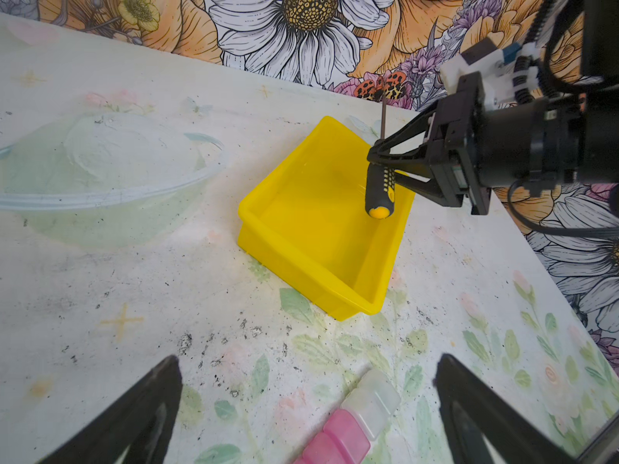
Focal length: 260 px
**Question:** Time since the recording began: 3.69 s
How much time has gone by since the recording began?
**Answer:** 3.69 seconds have gone by since the recording began.

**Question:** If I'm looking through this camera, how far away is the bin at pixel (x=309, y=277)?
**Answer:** 26 cm

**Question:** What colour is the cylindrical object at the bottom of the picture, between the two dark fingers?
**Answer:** Pink and clear or whitish

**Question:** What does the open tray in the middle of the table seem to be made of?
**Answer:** It seems to be made of plastic.

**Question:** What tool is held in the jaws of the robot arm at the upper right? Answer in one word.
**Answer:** Screwdriver

